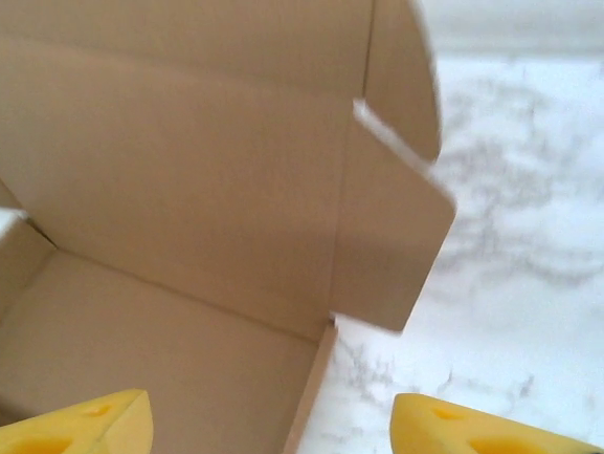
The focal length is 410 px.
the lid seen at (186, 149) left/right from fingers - left by 0.043 m
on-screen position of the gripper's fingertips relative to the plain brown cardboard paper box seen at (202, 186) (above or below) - below
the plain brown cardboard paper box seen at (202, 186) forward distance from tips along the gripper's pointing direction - 0.146 m
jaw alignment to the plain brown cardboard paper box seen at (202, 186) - left by 0.038 m, up by 0.012 m
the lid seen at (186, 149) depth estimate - 0.203 m
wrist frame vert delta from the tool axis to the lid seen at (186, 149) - up by 0.033 m
